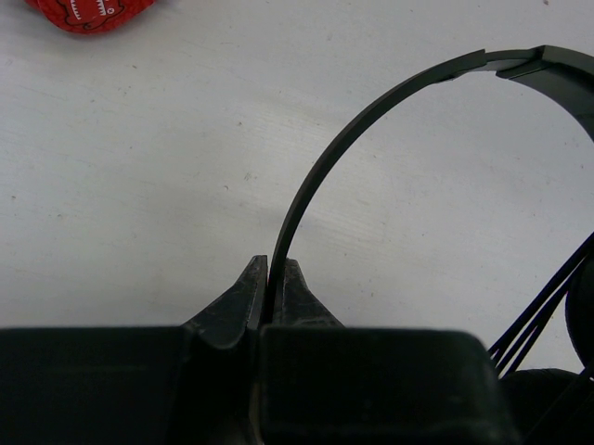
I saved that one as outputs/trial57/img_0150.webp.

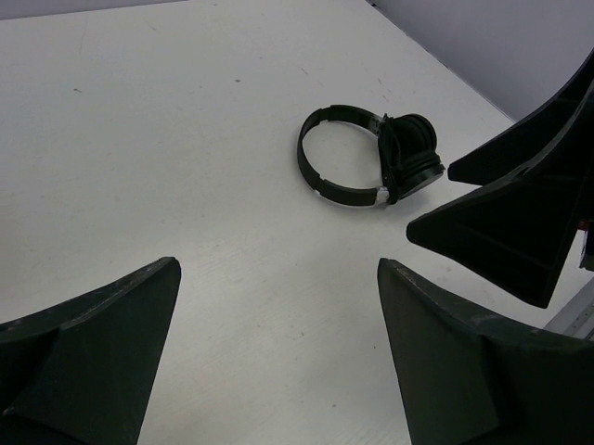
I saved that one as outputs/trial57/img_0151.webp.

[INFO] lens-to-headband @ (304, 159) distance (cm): 43
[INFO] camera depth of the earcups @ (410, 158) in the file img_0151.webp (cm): 42
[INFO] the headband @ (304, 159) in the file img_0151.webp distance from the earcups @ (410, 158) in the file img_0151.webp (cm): 12
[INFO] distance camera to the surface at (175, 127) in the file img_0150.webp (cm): 29
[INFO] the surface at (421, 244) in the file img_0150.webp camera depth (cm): 33
